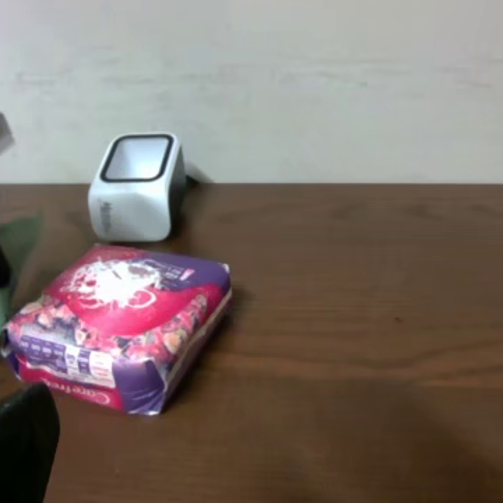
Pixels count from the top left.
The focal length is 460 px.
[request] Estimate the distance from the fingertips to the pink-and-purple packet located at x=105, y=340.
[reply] 21.6cm.
